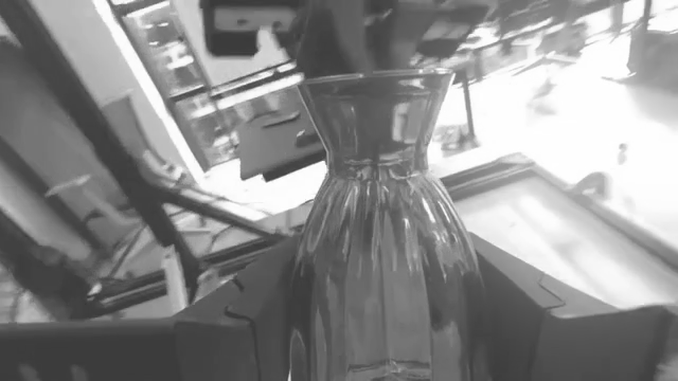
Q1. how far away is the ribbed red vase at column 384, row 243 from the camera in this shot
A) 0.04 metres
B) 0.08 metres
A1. B)

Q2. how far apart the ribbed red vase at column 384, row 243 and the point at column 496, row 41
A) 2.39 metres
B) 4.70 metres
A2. A)

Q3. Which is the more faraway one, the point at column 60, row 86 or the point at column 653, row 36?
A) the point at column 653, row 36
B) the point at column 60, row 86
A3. A)

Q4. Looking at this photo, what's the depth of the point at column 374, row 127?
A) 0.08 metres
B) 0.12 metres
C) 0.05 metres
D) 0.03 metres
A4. A)

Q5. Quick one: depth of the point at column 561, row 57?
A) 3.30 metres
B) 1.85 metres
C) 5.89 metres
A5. A)

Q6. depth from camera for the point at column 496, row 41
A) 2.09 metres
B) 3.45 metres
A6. A)

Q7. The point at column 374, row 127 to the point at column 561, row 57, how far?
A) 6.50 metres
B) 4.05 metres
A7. B)

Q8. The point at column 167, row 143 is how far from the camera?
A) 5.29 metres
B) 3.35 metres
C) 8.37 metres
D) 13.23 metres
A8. B)

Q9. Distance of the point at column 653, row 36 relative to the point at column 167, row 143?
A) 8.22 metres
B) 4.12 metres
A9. B)

